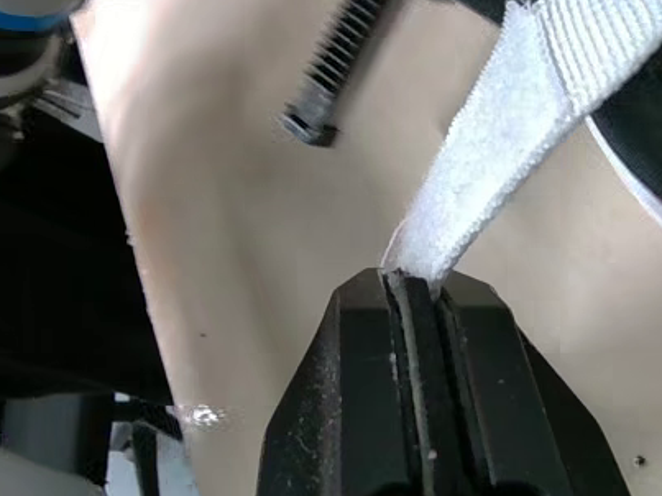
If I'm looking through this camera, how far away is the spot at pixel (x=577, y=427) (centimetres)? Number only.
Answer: 6.3
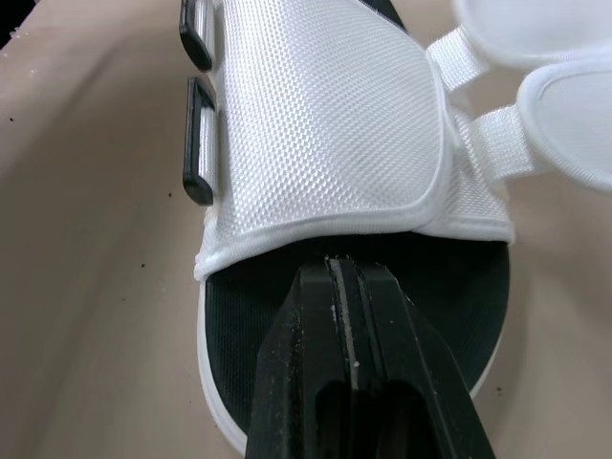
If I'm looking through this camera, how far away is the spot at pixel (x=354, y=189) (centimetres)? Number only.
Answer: 8.7
